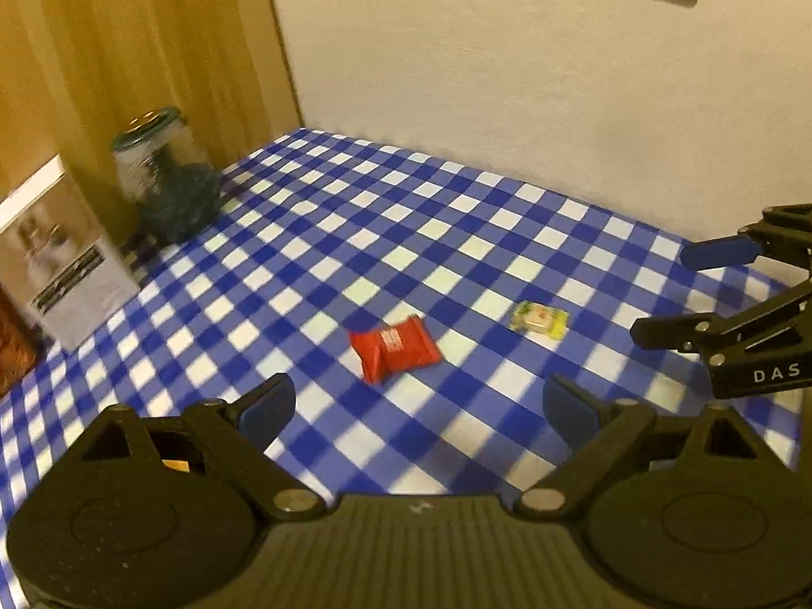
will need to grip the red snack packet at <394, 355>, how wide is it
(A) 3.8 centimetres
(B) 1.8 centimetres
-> A
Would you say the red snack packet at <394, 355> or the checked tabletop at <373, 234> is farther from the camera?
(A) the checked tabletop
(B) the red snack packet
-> A
